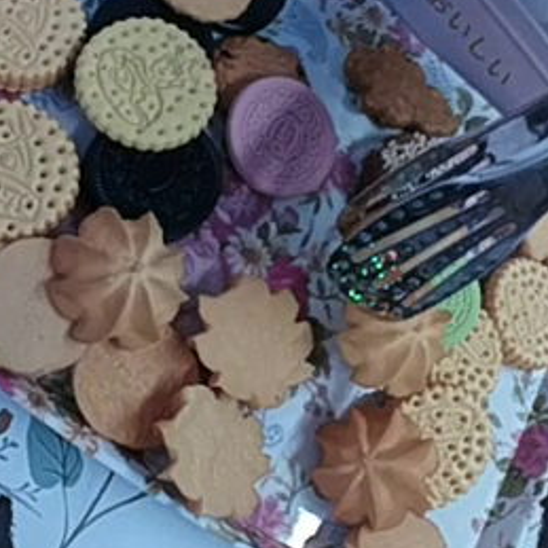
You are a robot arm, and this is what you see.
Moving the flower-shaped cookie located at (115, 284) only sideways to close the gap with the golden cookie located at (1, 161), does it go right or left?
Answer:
left
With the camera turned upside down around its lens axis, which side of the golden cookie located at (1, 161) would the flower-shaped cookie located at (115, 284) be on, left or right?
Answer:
left
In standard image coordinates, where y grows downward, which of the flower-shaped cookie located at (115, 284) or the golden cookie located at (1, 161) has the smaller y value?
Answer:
the golden cookie
